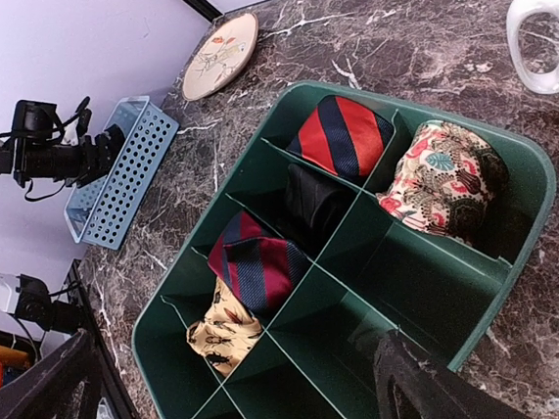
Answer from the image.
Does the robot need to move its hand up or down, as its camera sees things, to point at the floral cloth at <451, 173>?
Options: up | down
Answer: up
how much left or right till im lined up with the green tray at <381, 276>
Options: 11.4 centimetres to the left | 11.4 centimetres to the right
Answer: 11.4 centimetres to the right
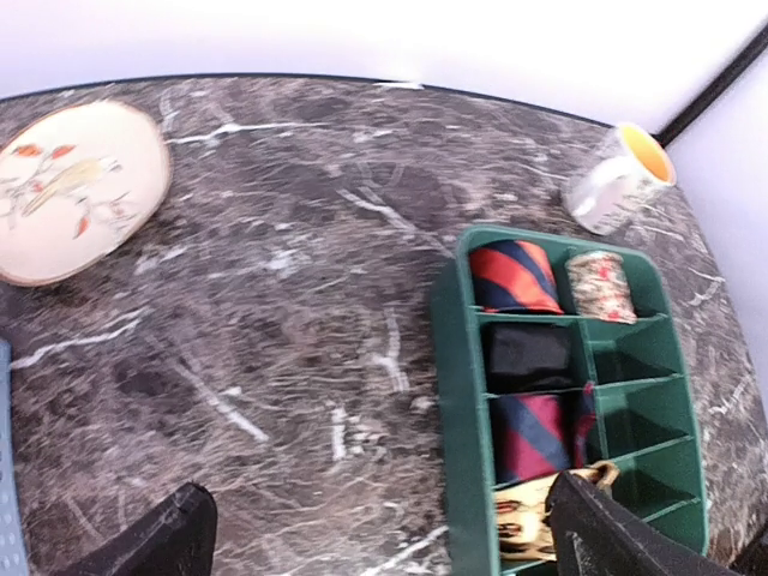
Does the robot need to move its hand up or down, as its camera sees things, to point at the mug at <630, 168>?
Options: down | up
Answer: up
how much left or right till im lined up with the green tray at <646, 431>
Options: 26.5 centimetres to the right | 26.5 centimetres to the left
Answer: 26.5 centimetres to the right
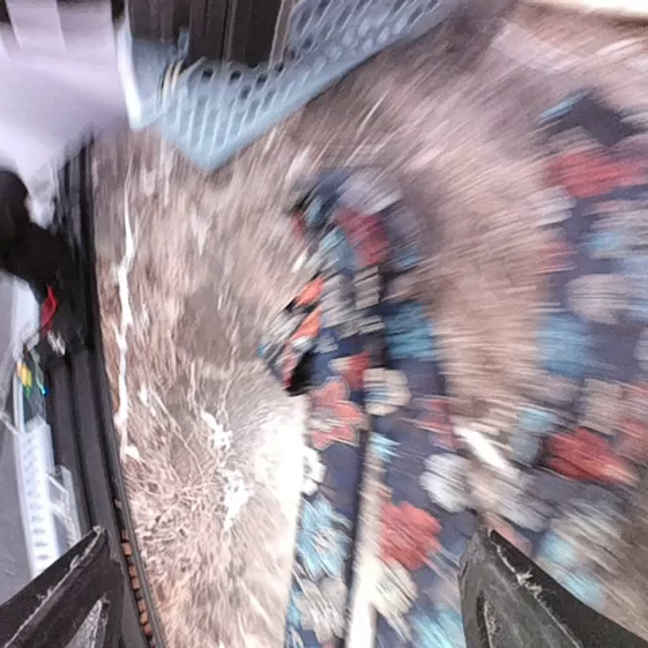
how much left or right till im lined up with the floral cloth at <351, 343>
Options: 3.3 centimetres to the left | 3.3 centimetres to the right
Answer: 3.3 centimetres to the right
